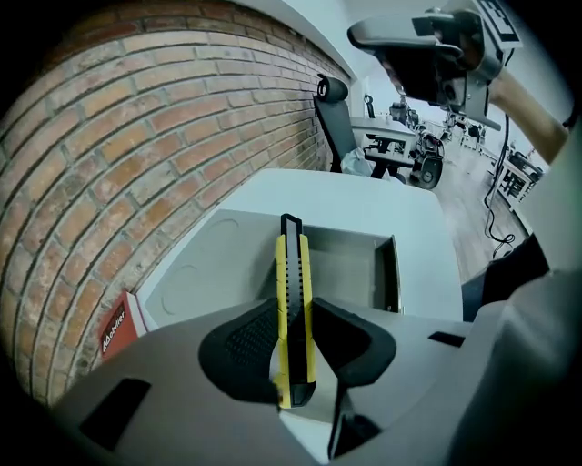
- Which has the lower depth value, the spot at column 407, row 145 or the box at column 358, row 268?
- The box at column 358, row 268.
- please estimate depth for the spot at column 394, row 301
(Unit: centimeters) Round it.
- Approx. 13 cm.
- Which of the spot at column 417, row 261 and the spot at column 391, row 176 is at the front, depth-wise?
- The spot at column 417, row 261.
